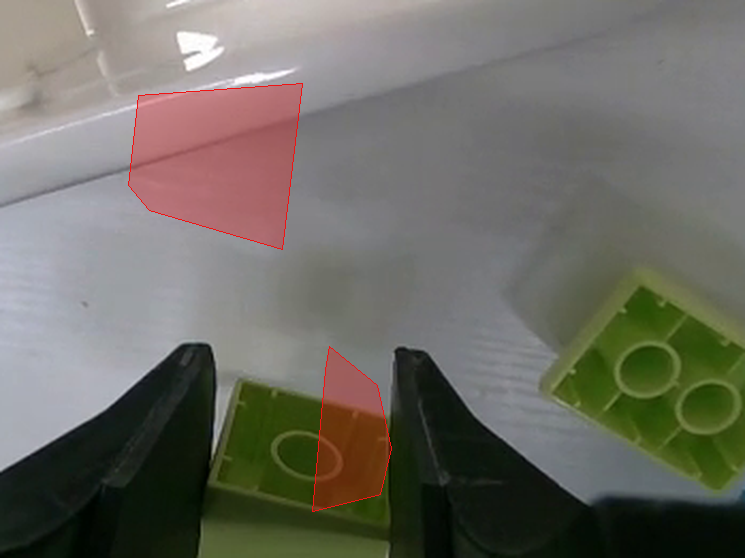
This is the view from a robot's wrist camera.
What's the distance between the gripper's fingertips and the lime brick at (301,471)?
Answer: Measured from the fingertips, the lime brick at (301,471) is 0.018 meters away.
